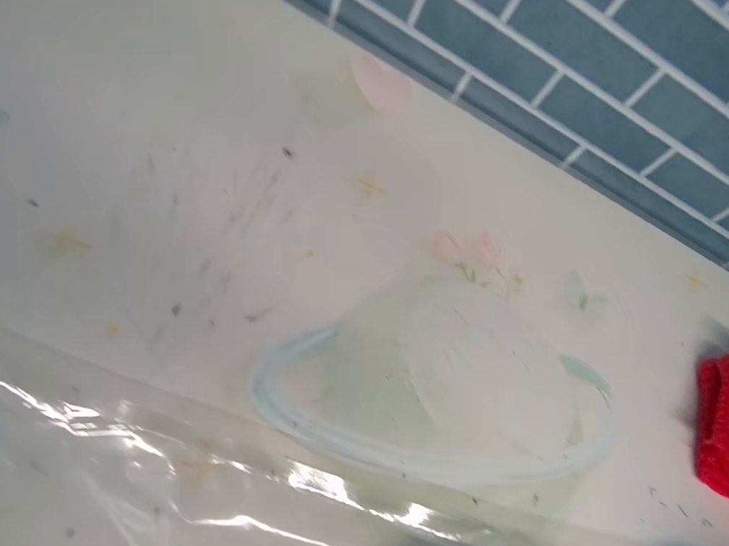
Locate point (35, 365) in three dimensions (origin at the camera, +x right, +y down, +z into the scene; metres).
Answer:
(-0.165, 0.044, 0.242)

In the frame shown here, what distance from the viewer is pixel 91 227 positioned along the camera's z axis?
0.284m

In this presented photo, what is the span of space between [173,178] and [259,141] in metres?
0.064

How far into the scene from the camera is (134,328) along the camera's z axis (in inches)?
10.49

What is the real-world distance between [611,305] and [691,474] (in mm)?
140

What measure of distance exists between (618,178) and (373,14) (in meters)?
0.259

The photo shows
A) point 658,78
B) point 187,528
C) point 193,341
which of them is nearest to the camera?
point 187,528

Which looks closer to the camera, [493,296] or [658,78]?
[493,296]

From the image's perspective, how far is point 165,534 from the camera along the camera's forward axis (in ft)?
0.739

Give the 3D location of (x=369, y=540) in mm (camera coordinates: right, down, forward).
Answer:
(2, 142, 256)

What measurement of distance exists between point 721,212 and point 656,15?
0.660ft

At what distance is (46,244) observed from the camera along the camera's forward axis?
0.890 feet

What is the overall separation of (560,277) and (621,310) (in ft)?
0.209

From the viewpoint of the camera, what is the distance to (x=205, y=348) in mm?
275

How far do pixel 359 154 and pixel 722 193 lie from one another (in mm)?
341

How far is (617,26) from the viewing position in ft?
1.283

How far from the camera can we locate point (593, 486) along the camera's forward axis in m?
0.325

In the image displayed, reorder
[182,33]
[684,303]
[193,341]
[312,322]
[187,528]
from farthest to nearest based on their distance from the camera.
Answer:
[684,303], [182,33], [312,322], [193,341], [187,528]

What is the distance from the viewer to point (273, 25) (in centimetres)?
40.1

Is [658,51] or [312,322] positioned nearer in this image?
[312,322]

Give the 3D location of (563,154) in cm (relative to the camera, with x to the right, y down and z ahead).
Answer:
(18.2, -9.7, 47.2)

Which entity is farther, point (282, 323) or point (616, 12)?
point (616, 12)

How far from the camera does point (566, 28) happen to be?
0.403m
